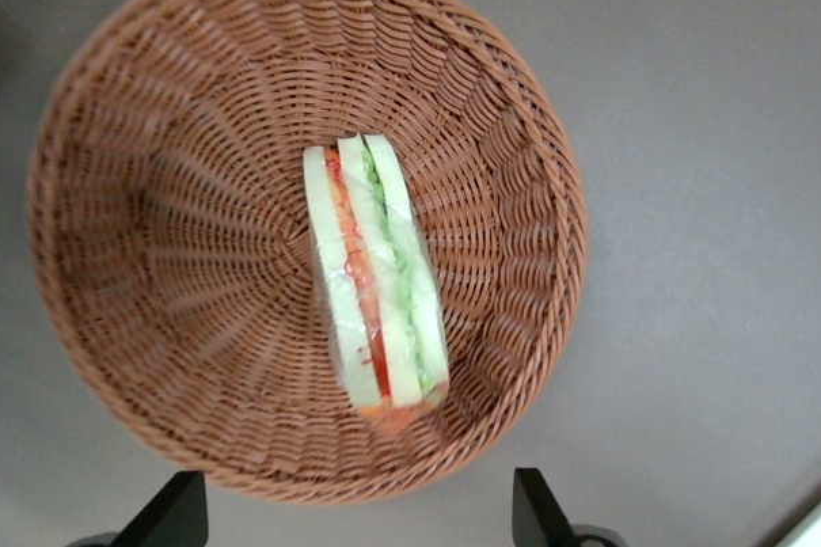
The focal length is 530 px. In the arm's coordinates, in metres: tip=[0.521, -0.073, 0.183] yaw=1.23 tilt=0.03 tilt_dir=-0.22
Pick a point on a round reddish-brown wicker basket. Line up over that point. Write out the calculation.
Round reddish-brown wicker basket: at (171, 243)
Where the gripper would land: (401, 393)
Gap right in the picture ≈ -0.143 m
Gap up in the picture ≈ 0.062 m
Picture right, in the arm's axes = (cos(yaw), sin(yaw)) = (cos(1.23), sin(1.23)) = (0.334, 0.942)
Picture up, in the arm's axes = (-sin(yaw), cos(yaw)) = (-0.942, 0.334)
Move = gap right · picture right + gap up · picture up = -0.143 · (0.334, 0.942) + 0.062 · (-0.942, 0.334) = (-0.106, -0.114) m
Goal = tip + move = (0.521, -0.073) + (-0.106, -0.114) = (0.415, -0.187) m
Distance to move = √((-0.106)² + (-0.114)²) = 0.156 m
Lined up before the move (within 0.02 m)? 0.156 ≥ 0.02, so no
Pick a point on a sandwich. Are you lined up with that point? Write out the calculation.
Sandwich: at (376, 274)
Where the gripper would land: (401, 393)
Gap right in the picture ≈ -0.011 m
Gap up in the picture ≈ 0.051 m
Picture right, in the arm's axes = (cos(yaw), sin(yaw)) = (cos(1.23), sin(1.23)) = (0.334, 0.942)
Picture up, in the arm's axes = (-sin(yaw), cos(yaw)) = (-0.942, 0.334)
Move = gap right · picture right + gap up · picture up = -0.011 · (0.334, 0.942) + 0.051 · (-0.942, 0.334) = (-0.052, 0.007) m
Goal = tip + move = (0.521, -0.073) + (-0.052, 0.007) = (0.469, -0.066) m
Distance to move = √((-0.052)² + 0.007²) = 0.052 m
Lined up (within 0.02 m)? 0.052 ≥ 0.02, so no
